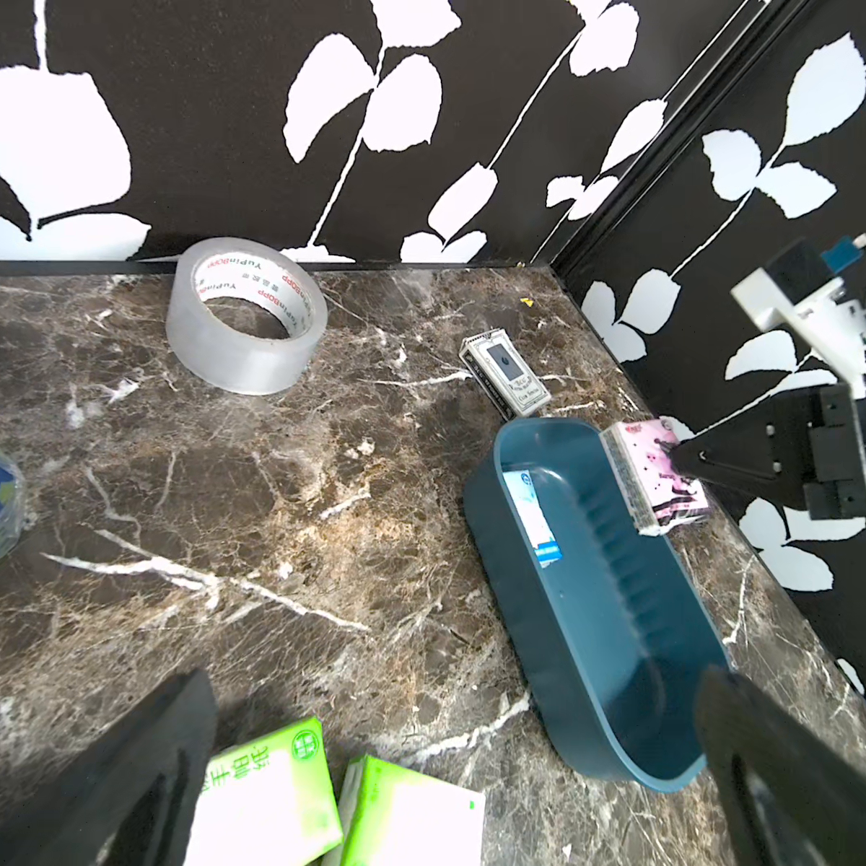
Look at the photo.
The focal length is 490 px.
<question>Quick one: is the white-and-green pocket tissue pack near <412, 819> leftward of the tool tip?</question>
<answer>yes</answer>
<question>How far is the translucent grey tape roll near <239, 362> from the end effector fingertips in m? Tell me briefly.</question>
<answer>roughly 0.283 metres</answer>
<question>How far forward must the end effector still travel before its fingertips come level with the white-and-green pocket tissue pack near <412, 819> in m? Tell me briefly.</question>
<answer>0.068 metres from the fingertips.</answer>
